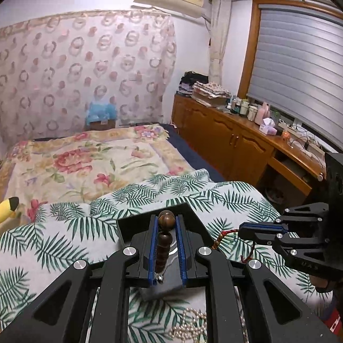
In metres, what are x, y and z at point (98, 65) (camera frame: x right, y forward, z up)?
(-0.804, 1.406, 1.210)

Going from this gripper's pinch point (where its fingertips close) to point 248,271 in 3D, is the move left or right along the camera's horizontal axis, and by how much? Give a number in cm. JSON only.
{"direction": "right", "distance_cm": 4.0}

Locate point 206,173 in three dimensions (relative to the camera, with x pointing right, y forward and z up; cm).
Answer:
(19.3, 89.3, -1.3)

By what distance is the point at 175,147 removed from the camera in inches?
48.10

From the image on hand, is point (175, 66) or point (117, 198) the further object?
point (175, 66)

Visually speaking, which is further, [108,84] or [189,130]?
[189,130]

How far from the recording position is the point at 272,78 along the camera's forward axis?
1284 mm

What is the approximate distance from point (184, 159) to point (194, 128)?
0.915 m

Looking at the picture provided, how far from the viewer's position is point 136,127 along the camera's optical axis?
1.373 m

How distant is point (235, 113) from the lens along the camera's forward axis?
1616 mm

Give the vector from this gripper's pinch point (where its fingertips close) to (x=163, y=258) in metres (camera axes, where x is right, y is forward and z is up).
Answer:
(-0.003, 0.005, -0.037)

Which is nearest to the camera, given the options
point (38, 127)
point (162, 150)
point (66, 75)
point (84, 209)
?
point (84, 209)

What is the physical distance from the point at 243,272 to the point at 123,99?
6.755ft

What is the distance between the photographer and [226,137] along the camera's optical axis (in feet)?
4.841

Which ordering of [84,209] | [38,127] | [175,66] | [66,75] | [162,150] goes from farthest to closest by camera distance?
[175,66] → [38,127] → [66,75] → [162,150] → [84,209]

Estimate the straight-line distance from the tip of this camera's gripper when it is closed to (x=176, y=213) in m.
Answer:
0.152

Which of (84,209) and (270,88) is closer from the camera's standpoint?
(84,209)

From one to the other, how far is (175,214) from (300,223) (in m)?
0.201

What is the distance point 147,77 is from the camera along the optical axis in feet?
5.718

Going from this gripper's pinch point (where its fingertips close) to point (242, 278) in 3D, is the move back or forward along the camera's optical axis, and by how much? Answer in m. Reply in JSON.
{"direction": "back", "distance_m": 0.068}

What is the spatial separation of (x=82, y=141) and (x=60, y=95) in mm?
891

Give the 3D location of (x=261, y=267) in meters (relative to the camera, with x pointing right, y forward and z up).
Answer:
(0.044, 0.060, -0.046)

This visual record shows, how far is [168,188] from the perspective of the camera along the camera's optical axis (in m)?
0.703

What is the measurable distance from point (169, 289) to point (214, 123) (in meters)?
1.628

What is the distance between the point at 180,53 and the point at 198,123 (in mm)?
1015

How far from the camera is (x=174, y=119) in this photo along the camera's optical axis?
7.273 ft

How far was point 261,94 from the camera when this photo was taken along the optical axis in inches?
58.10
